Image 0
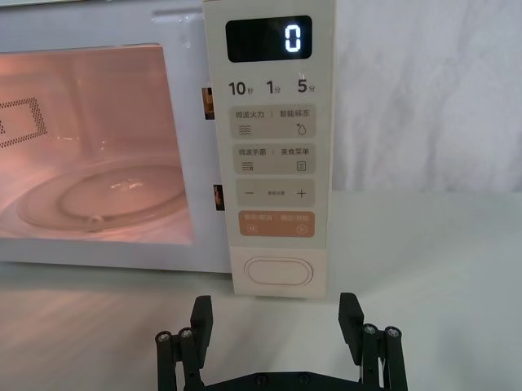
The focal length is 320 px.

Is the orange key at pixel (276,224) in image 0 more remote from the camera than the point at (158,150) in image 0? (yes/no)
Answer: No
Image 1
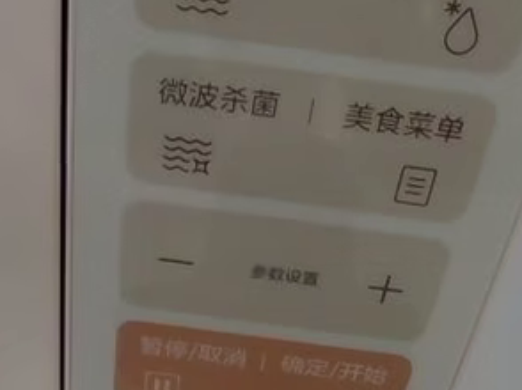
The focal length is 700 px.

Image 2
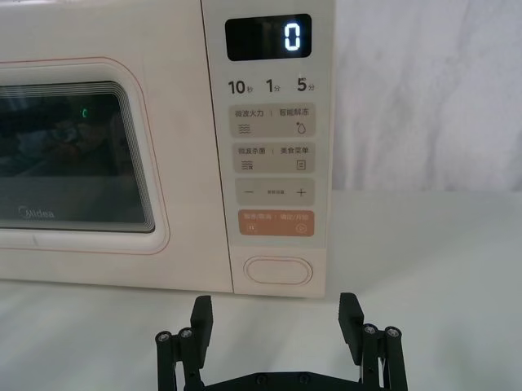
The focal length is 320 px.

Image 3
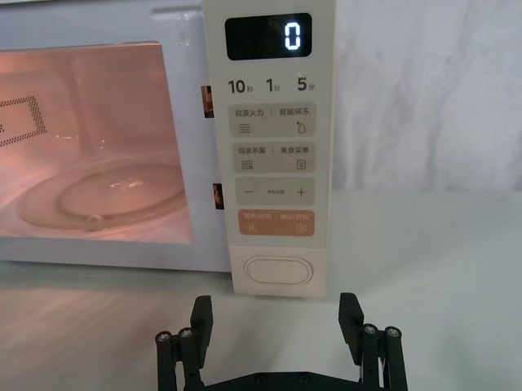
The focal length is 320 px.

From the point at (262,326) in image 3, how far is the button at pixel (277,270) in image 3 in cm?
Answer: About 4.8 centimetres
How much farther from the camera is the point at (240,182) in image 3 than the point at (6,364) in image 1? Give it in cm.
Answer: 10.0 centimetres
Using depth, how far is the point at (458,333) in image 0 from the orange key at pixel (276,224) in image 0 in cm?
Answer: About 16.9 centimetres
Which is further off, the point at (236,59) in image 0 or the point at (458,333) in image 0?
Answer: The point at (458,333) in image 0
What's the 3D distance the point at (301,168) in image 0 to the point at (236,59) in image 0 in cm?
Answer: About 8.3 centimetres
